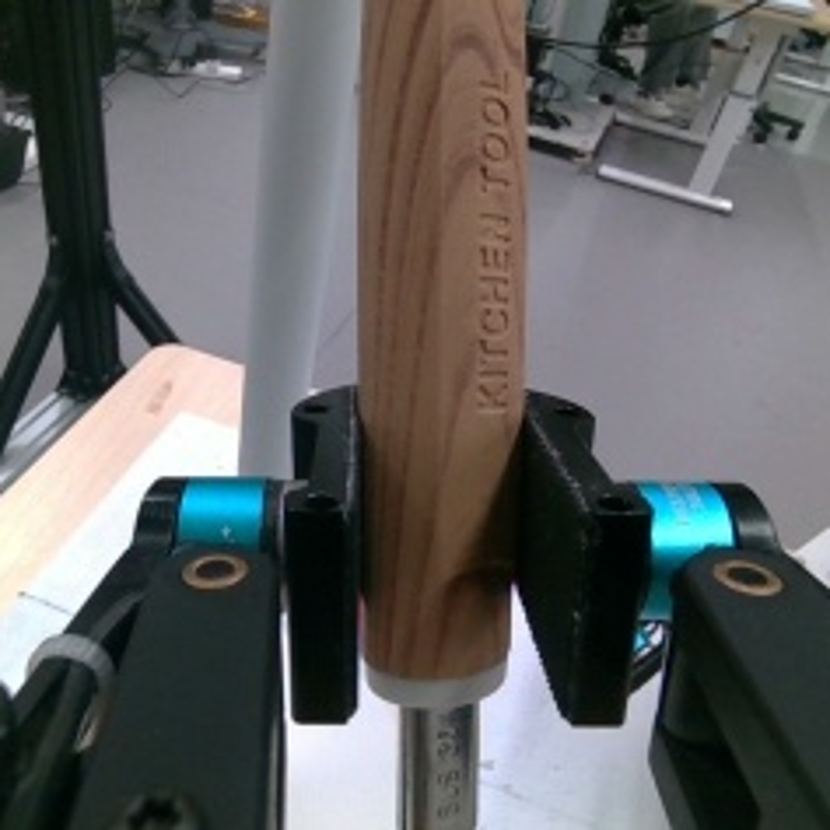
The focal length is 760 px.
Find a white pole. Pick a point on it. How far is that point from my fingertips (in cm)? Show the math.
Where the fingertips would meet: pixel (429, 470), depth ≈ 11.4 cm
White pole: pixel (299, 236), depth ≈ 17.5 cm
Forward = object depth - fingertip depth = 17.5 - 11.4 = 6.1 cm
Right of the fingertips ≈ -2.5 cm
Down from the fingertips ≈ -5.0 cm
Straight-line distance = √(forward² + right² + down²) = √(6.1² + (-2.5)² + (-5.0)²) = 8.3 cm
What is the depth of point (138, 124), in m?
2.49
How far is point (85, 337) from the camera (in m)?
1.39
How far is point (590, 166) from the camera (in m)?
2.72
